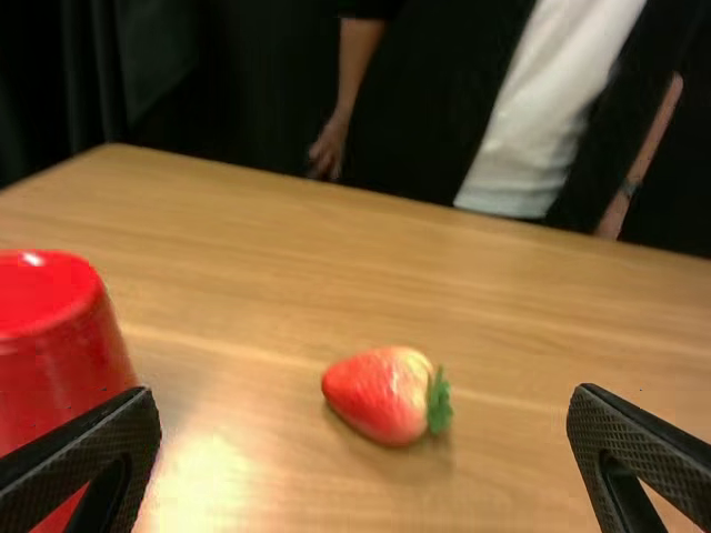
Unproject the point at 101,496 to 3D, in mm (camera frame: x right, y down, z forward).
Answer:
(-39, 35, 65)

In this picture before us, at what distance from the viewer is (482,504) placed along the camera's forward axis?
0.248 meters

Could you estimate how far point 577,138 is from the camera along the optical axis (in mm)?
610

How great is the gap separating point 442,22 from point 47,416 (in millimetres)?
587

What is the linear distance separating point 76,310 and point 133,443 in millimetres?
123

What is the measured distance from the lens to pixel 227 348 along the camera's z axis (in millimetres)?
318

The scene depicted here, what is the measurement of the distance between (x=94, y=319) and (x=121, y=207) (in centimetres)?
33.1

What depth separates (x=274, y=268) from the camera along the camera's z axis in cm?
41.7

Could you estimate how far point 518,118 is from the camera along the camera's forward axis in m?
0.590

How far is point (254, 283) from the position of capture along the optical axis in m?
0.391

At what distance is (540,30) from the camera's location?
0.541m

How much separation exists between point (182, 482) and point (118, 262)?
22.6 cm

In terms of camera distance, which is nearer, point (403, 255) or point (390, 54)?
point (403, 255)

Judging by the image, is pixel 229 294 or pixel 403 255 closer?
pixel 229 294

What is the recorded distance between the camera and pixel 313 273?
41.9cm

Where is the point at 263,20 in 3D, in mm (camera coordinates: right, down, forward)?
(-130, -334, 589)

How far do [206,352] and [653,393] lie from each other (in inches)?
14.15

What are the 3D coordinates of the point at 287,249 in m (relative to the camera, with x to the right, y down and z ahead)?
(-0.074, -0.016, 0.449)

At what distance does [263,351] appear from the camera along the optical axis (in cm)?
32.1

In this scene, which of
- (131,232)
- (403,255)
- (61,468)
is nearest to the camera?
(61,468)

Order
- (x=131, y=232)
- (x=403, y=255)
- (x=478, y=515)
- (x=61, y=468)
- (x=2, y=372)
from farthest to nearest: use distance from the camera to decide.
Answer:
1. (x=403, y=255)
2. (x=131, y=232)
3. (x=478, y=515)
4. (x=2, y=372)
5. (x=61, y=468)

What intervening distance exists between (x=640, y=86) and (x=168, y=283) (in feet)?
2.029

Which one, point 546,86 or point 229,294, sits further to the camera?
point 546,86
